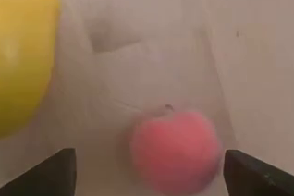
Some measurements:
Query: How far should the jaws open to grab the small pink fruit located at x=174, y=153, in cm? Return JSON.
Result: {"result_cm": 3.4}
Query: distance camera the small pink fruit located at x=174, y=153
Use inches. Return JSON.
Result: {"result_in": 4.3}
